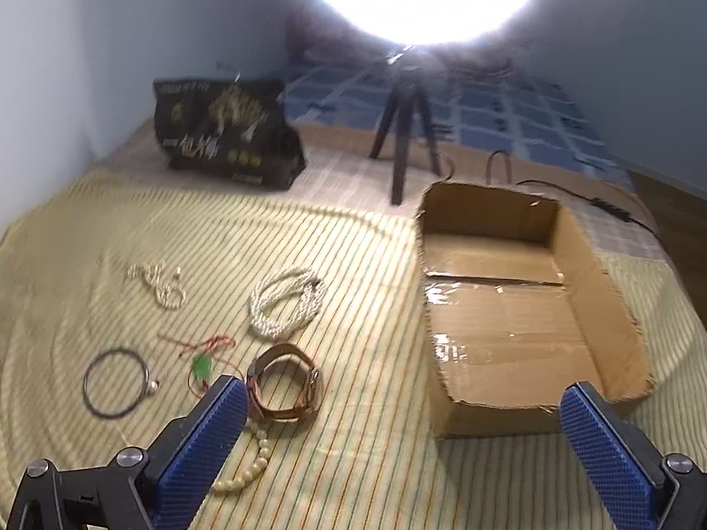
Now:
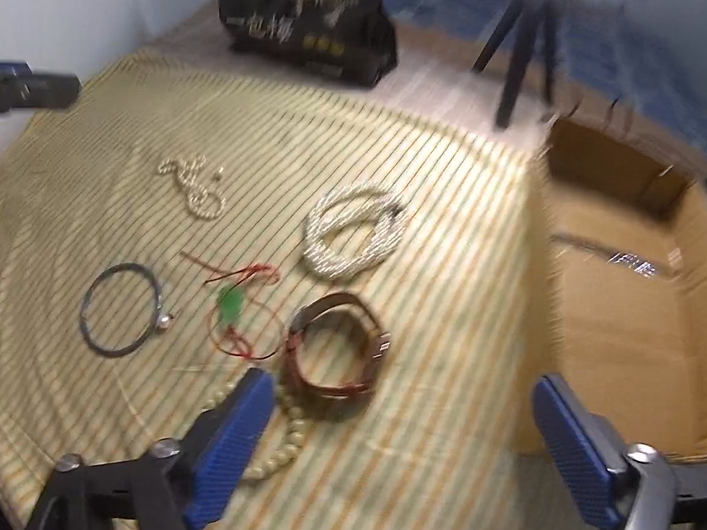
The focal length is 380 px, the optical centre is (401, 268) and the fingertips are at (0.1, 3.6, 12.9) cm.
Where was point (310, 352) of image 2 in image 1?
[266, 391]
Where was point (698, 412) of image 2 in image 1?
[602, 383]
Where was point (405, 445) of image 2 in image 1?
[347, 446]
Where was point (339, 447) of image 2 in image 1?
[297, 455]
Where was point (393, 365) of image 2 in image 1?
[329, 392]
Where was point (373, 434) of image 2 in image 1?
[321, 442]
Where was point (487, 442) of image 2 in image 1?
[410, 435]
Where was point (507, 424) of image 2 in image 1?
[424, 420]
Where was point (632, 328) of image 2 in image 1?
[523, 332]
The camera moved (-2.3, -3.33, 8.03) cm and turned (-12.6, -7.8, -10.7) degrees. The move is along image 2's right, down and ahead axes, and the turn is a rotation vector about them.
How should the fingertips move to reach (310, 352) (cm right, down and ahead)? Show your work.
Match in image 1: (266, 391)
Lens distortion: too large to triangulate
Depth ≈ 21.5 cm
Right of the camera ≈ -5.3 cm
Down from the camera ≈ 4.9 cm
From the fingertips = (right, down, depth) - fingertips = (-5.3, 4.9, 21.5) - (0.1, 3.6, 12.9) = (-5.4, 1.3, 8.6) cm
Is that point where the fingertips would close? no
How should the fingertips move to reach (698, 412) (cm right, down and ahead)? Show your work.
Match in image 1: (602, 383)
Lens distortion: too large to triangulate
Depth ≈ 20.6 cm
Right of the camera ≈ 22.6 cm
Down from the camera ≈ 10.9 cm
From the fingertips = (right, down, depth) - fingertips = (22.6, 10.9, 20.6) - (0.1, 3.6, 12.9) = (22.5, 7.3, 7.7) cm
Is that point where the fingertips would close? no
